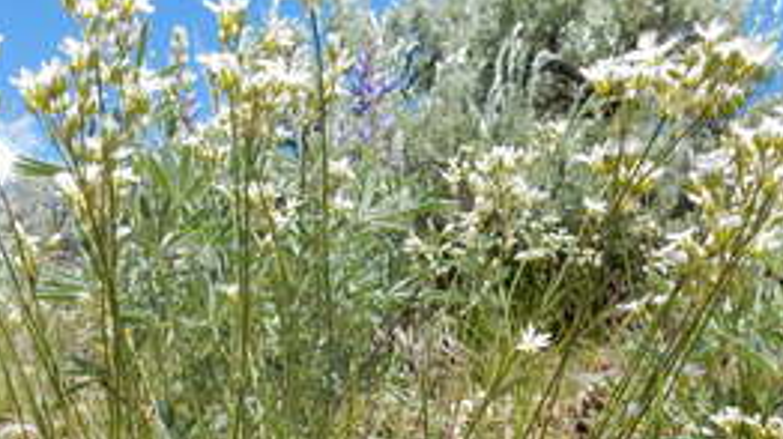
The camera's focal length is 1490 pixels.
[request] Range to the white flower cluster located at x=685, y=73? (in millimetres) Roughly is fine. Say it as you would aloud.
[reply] Four hundred eight millimetres.
